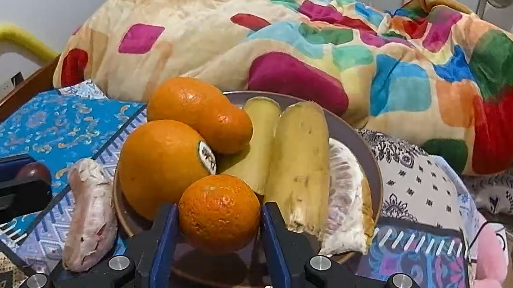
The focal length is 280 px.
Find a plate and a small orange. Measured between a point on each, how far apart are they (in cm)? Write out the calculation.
Plate: at (220, 273), depth ≈ 13.6 cm
Small orange: at (219, 213), depth ≈ 10.9 cm
Difference across the image ≈ 4.1 cm
Depth difference = 13.6 - 10.9 = 2.7 cm
Distance = √(difference across the image² + depth difference²) = √(4.1² + 2.7²) = 4.9 cm
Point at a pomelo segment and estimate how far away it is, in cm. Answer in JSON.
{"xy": [88, 219], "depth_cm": 15.5}
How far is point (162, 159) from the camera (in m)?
0.144
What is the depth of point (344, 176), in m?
0.160
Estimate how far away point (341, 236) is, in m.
0.135
